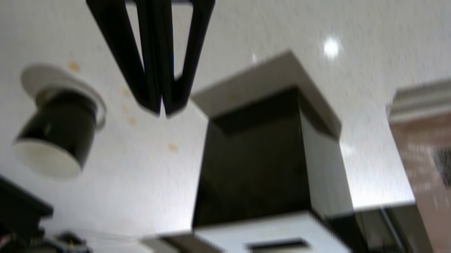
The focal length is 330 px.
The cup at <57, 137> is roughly 8.4 centimetres across.
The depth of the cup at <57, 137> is 38.7 centimetres.
